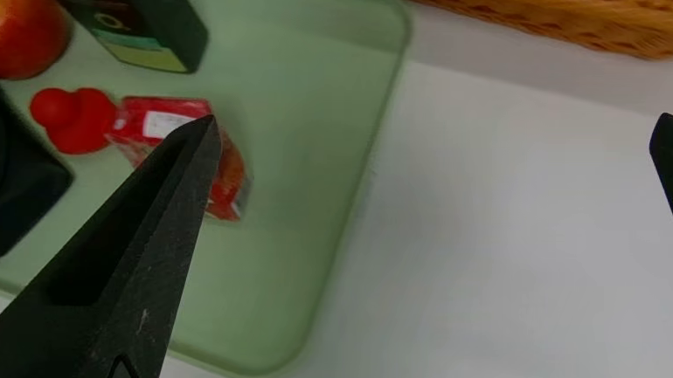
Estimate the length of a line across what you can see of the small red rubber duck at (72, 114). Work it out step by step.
Real span ≈ 4.0 cm
Opposite edges: (72, 92), (73, 154)
Apparent span = √((73 - 72)² + (154 - 92)²) = 62 px
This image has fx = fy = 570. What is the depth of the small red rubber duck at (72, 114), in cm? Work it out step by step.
Distance from the camera = focal length × real span / apparent span = 570 × 4.0 / 62 = 36.8 cm
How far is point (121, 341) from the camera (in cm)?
7.4
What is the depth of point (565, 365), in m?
0.32
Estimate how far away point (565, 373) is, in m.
0.32
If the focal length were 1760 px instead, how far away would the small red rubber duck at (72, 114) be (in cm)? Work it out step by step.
Distance from the camera = focal length × real span / apparent span = 1760 × 4.0 / 62 = 113.5 cm
